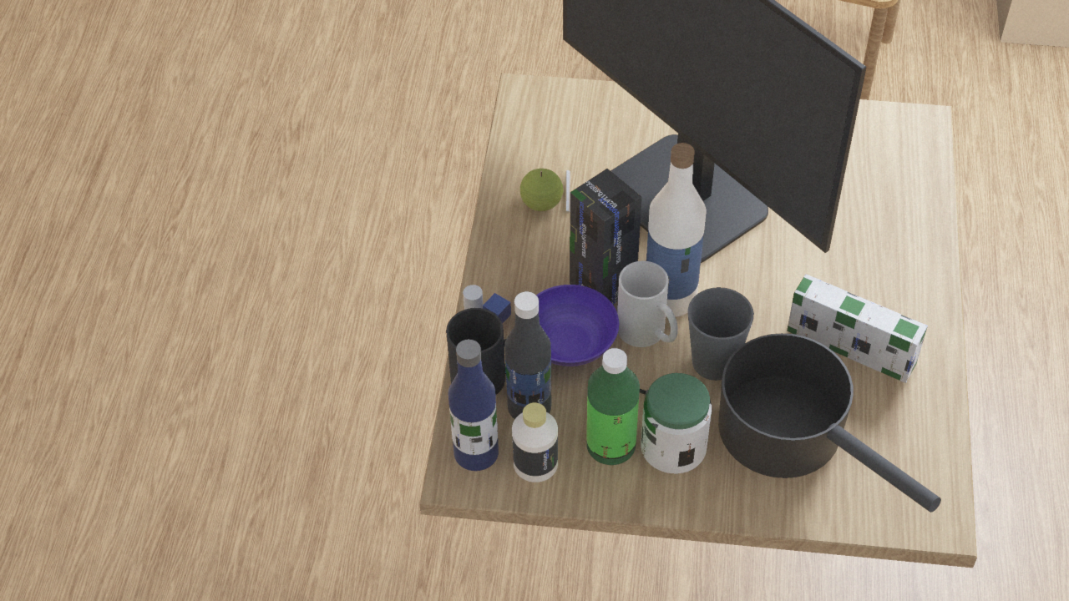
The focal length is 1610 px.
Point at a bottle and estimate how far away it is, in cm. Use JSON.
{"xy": [678, 230], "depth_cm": 214.0}
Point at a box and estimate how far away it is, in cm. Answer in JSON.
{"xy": [856, 328], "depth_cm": 218.3}
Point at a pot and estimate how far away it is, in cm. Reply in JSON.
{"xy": [796, 406], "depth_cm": 218.5}
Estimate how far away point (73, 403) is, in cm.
328.9
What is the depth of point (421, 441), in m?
3.220
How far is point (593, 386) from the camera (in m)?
2.036
